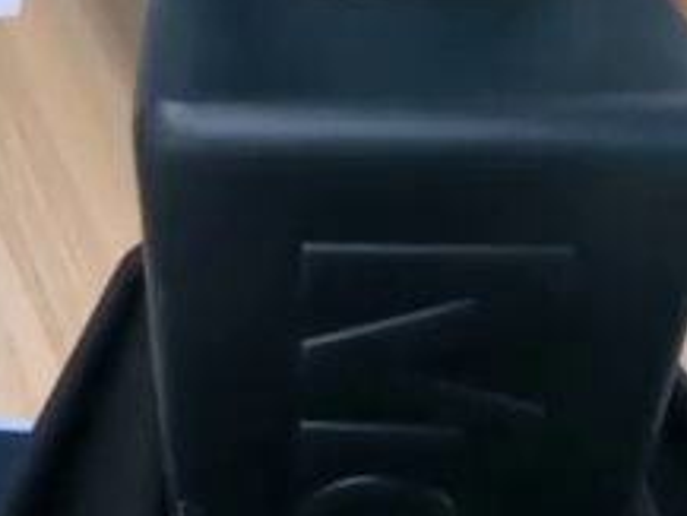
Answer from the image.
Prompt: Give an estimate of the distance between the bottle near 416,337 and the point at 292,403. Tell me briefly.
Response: Close to 0.9 centimetres.

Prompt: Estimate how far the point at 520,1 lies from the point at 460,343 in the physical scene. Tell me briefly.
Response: Close to 2.1 centimetres.

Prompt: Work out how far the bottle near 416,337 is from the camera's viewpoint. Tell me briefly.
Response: Somewhere near 6.1 centimetres.

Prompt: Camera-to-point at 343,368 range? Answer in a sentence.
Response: The point at 343,368 sits about 6.3 centimetres away.

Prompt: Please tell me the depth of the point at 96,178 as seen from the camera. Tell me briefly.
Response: 35.5 centimetres or so.

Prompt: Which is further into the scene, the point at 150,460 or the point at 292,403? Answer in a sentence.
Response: It's the point at 150,460.

